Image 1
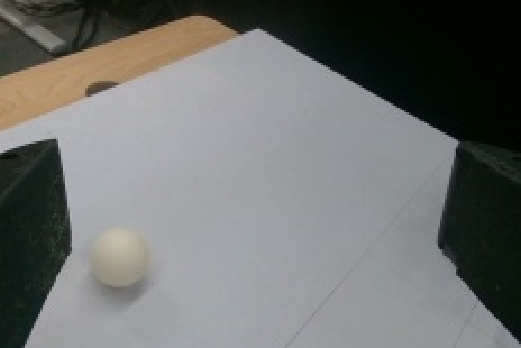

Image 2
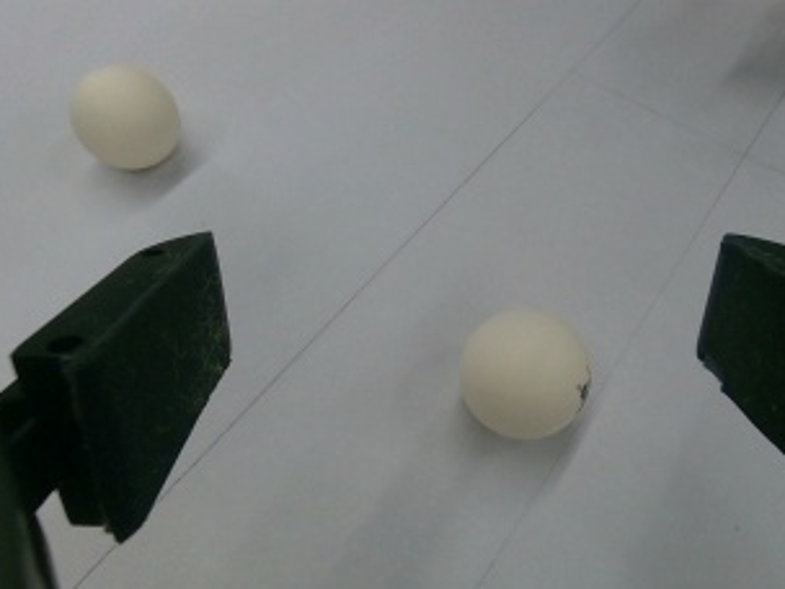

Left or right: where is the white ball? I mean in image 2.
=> Right.
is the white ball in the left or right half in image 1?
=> Left.
